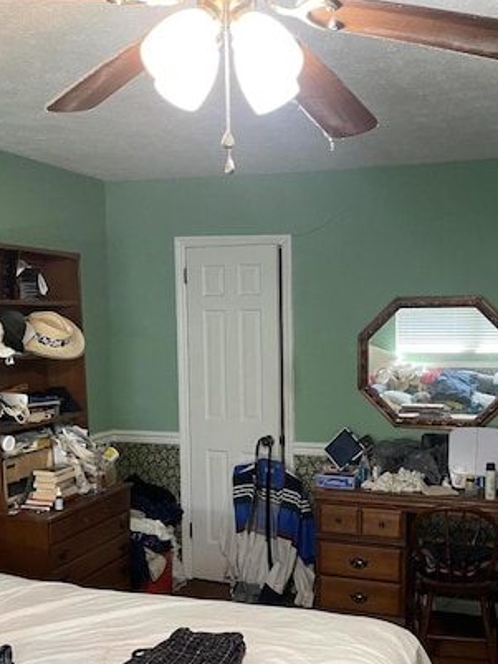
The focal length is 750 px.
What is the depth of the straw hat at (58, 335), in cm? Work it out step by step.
Edge pixels: (23, 340), (85, 340)
Actual size ≈ 29.3 cm
Apparent size = 85 - 23 = 62 px
Depth = focal length × actual size / apparent size = 750 × 29.3 / 62 = 354.4 cm
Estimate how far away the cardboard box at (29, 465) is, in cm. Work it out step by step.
Edge pixels: (2, 472), (52, 457)
Actual size ≈ 23.6 cm
Apparent size = √((52 - 2)² + (472 - 457)²) = 52 px
Depth = focal length × actual size / apparent size = 750 × 23.6 / 52 = 340.4 cm
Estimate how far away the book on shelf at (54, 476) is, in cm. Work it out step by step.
Edge pixels: (33, 478), (74, 473)
Actual size ≈ 19.0 cm
Apparent size = √((74 - 33)² + (478 - 473)²) = 41 px
Depth = focal length × actual size / apparent size = 750 × 19.0 / 41 = 347.6 cm
